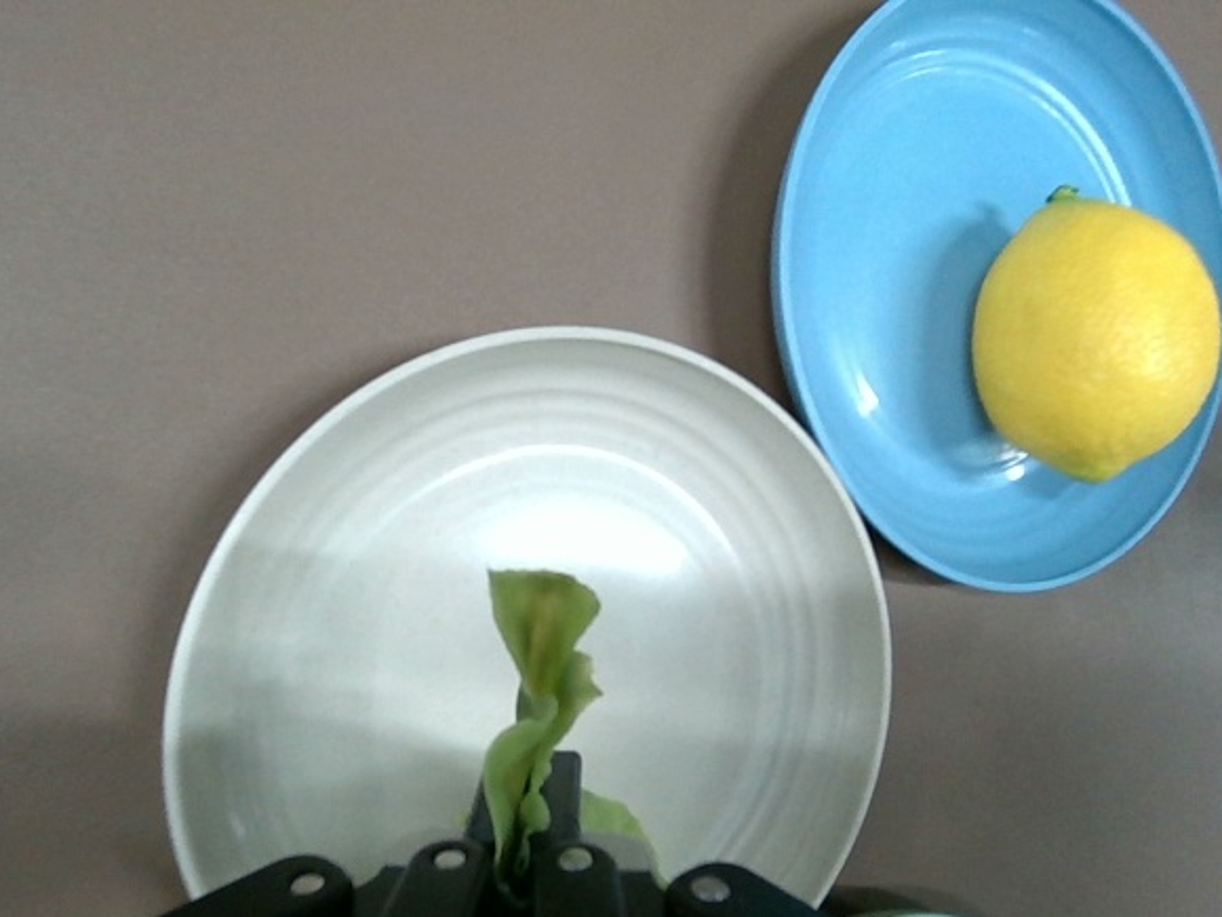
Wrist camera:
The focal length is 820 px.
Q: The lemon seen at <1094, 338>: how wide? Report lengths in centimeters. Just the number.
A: 7.2
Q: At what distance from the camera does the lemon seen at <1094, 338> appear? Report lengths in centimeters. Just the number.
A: 23.2
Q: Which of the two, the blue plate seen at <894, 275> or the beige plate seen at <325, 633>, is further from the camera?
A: blue plate
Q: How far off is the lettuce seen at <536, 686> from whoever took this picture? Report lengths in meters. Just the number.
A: 0.135
